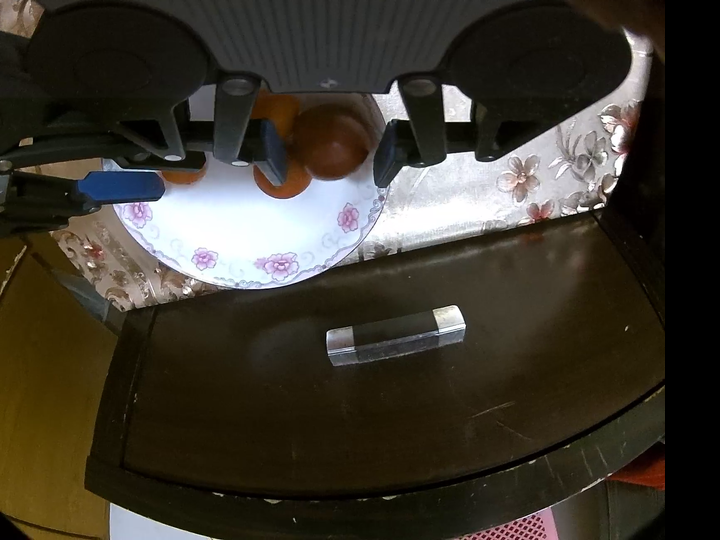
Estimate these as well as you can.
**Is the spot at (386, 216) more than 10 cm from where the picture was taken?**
yes

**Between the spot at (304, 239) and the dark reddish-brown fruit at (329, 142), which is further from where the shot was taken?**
the spot at (304, 239)

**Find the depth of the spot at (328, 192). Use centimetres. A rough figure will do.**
20 cm

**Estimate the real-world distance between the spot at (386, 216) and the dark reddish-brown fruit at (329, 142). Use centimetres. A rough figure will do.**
10 cm

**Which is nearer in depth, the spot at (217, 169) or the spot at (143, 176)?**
the spot at (143, 176)

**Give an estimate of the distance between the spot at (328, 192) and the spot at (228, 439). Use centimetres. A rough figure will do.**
18 cm

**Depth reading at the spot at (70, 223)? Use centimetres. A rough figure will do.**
21 cm

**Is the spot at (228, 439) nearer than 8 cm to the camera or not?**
no

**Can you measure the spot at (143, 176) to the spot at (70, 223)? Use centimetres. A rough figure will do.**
14 cm

